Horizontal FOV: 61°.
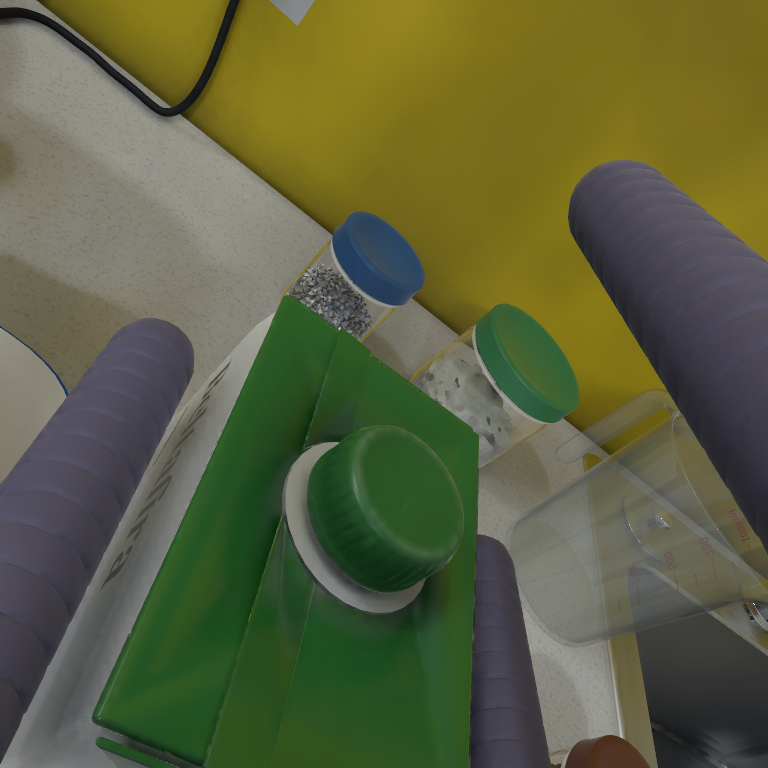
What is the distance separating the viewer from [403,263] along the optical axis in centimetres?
42.5

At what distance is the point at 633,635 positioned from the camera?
51.2 cm

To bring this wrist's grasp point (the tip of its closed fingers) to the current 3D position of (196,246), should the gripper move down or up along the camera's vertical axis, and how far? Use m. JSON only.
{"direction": "up", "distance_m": 0.090}

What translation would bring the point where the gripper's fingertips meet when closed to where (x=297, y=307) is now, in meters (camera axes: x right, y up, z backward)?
(-0.024, 0.015, 0.002)

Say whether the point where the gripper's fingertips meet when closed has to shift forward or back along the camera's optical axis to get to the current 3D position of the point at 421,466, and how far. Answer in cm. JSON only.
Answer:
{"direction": "back", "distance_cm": 2.8}

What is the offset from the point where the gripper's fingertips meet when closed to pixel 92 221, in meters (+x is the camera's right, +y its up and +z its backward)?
(-0.177, 0.094, -0.240)

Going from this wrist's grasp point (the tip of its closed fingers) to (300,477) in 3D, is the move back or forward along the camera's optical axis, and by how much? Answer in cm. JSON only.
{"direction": "back", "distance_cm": 3.0}

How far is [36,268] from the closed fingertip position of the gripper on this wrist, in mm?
277

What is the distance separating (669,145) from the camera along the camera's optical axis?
0.469m

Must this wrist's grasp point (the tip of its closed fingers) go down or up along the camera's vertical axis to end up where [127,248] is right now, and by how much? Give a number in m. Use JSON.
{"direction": "up", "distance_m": 0.080}

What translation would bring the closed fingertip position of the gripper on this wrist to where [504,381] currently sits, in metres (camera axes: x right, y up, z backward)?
(0.073, 0.001, -0.285)

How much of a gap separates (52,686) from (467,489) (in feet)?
0.278

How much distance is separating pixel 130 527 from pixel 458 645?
63 millimetres

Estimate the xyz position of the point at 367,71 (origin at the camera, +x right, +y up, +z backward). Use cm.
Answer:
(-1.2, 22.3, -46.4)

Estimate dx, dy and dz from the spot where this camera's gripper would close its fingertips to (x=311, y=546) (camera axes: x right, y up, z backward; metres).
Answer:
(-0.018, -0.027, 0.037)

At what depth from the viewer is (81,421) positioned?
98mm

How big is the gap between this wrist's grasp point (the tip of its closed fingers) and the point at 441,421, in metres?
0.015

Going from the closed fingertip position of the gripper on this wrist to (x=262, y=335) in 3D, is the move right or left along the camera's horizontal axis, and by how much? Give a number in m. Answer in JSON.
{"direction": "left", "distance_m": 0.030}

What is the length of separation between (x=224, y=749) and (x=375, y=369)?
8.3 centimetres

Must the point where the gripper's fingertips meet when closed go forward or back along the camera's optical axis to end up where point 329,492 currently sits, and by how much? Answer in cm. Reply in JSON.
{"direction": "back", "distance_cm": 3.9}
